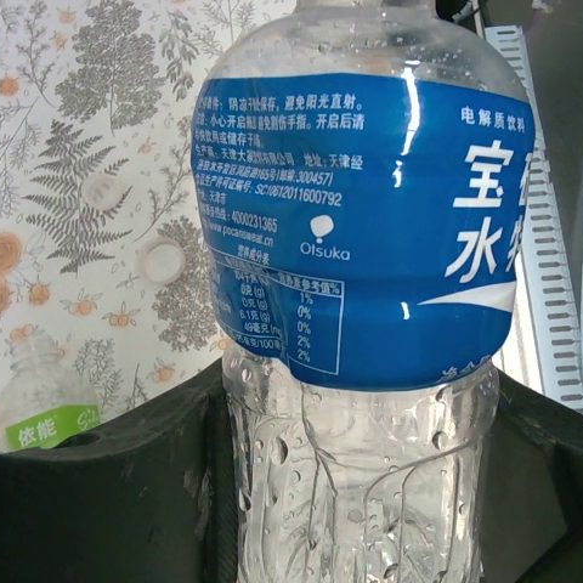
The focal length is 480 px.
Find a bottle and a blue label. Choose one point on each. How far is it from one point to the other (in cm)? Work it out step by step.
Bottle: pixel (60, 409), depth ≈ 33.6 cm
Blue label: pixel (362, 199), depth ≈ 6.4 cm
Difference in the image plane ≈ 23.2 cm
Depth difference = 33.6 − 6.4 = 27.2 cm
Straight-line distance = √(difference in the image plane² + depth difference²) = √(23.2² + 27.2²) = 35.8 cm
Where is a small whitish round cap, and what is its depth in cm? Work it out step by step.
Position in the image: (159, 258)
Edges: (136, 261), (185, 261)
Size in the image = 185 − 136 = 49 px
Real size ≈ 4.3 cm
Distance = focal length × real size ÷ size in the image = 480 × 4.3 ÷ 49 = 42.1 cm
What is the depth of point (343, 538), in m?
0.08
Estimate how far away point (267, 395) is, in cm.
8.5
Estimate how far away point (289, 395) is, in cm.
8.1
